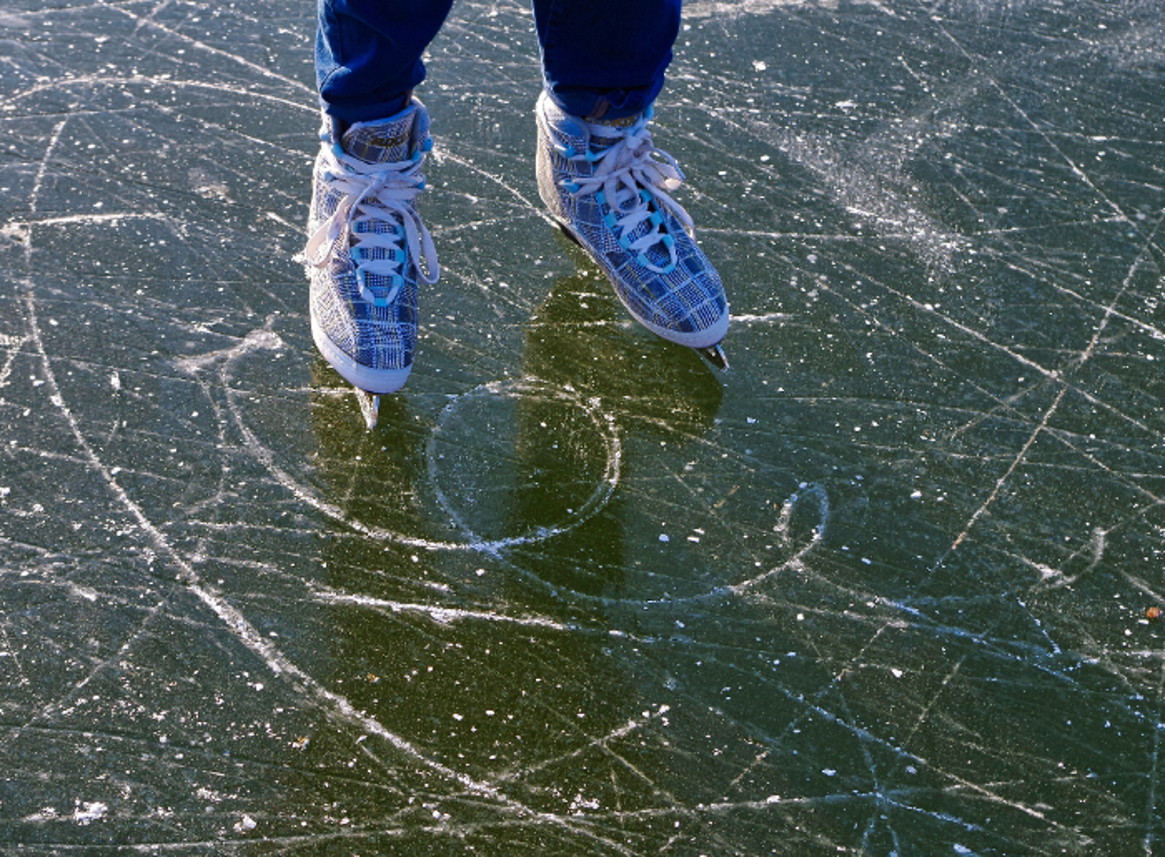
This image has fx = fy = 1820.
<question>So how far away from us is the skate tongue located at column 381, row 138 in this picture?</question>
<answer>~1.62 m</answer>
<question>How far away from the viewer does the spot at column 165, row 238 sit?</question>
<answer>~1.80 m</answer>
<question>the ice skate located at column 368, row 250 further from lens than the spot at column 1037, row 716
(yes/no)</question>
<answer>Yes</answer>
